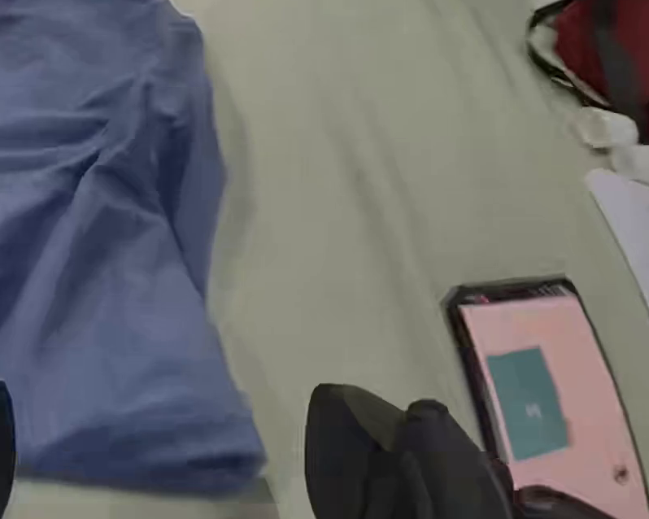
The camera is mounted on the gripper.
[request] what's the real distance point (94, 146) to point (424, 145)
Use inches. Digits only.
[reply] 7.3
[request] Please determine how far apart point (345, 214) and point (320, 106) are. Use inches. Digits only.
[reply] 3.5
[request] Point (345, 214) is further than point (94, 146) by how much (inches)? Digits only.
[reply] 1.5
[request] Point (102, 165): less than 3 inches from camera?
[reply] no
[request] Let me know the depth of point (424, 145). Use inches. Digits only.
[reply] 10.7
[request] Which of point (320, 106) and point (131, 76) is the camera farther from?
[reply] point (320, 106)
